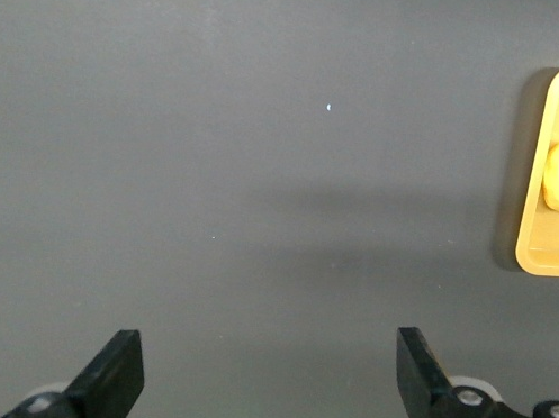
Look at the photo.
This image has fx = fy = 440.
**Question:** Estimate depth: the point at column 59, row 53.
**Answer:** 0.51 metres

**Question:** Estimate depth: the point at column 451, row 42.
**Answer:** 0.50 metres

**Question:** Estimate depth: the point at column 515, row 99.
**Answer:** 0.51 metres

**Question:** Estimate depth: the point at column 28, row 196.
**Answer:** 0.56 metres

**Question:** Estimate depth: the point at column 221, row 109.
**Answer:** 0.52 metres

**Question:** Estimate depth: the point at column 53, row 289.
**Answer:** 0.60 metres

